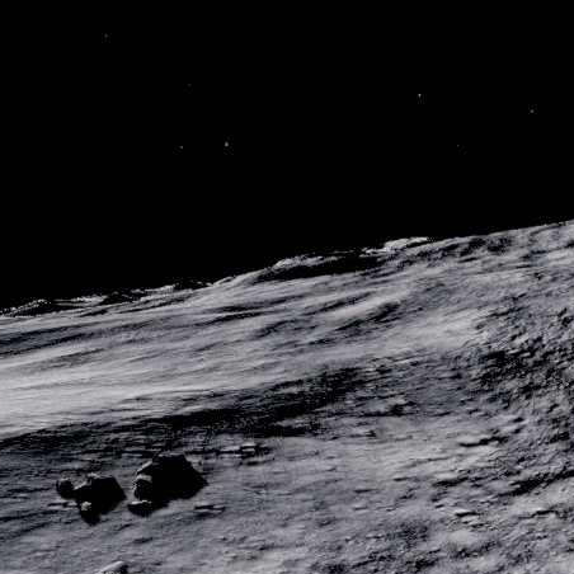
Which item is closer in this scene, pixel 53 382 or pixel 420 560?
pixel 420 560

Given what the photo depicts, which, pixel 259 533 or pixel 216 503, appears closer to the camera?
pixel 259 533

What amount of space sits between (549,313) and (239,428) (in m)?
41.2

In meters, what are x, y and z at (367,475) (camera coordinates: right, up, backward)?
(3.34, -7.74, -16.27)

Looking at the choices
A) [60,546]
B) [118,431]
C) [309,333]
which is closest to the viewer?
[60,546]

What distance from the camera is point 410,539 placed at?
453 inches

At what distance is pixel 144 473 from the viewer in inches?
626

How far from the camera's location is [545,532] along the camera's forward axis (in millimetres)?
11427

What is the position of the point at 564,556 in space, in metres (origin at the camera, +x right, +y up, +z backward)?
(7.46, -7.28, -10.20)

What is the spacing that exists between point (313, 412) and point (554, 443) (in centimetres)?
1306

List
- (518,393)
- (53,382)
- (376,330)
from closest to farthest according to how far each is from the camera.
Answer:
(518,393) → (53,382) → (376,330)

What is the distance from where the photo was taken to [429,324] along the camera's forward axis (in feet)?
170

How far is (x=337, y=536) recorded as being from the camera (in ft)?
38.7

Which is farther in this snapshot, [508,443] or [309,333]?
[309,333]

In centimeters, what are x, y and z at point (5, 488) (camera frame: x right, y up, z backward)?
(-932, -680, -1457)

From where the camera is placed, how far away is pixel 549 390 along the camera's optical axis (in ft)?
81.2

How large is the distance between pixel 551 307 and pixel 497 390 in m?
28.9

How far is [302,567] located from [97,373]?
40.0m

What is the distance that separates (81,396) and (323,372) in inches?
709

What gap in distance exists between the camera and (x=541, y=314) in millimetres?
45641

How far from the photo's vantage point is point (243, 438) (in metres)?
20.6

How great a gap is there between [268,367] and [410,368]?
13155 mm

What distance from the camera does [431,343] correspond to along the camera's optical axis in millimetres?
41069
